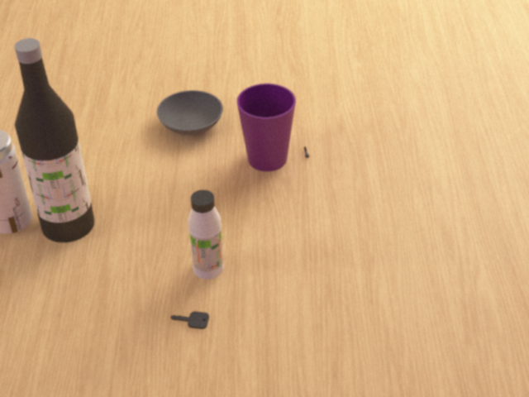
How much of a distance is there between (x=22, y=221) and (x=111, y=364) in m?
0.281

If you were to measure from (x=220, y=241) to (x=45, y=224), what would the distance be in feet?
0.843

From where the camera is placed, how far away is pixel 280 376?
109.2 centimetres

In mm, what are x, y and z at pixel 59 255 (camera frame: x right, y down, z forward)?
(-283, 79, 1247)

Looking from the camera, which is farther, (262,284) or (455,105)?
(455,105)

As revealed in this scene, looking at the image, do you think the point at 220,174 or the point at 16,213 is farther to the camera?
the point at 220,174

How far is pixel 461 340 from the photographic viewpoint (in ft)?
3.700

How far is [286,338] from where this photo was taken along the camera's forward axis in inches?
44.66

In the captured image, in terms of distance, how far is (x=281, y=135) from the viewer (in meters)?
1.320

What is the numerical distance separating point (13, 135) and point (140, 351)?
501 millimetres

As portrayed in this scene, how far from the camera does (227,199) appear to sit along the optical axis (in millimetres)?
1326

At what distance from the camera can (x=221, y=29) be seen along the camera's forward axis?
1667mm

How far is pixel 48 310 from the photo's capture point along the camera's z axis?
117.5 centimetres

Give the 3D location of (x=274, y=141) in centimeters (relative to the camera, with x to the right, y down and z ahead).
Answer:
(1.4, -8.4, 132.2)

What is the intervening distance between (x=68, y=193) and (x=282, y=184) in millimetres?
321

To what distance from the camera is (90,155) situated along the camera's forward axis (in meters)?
1.407
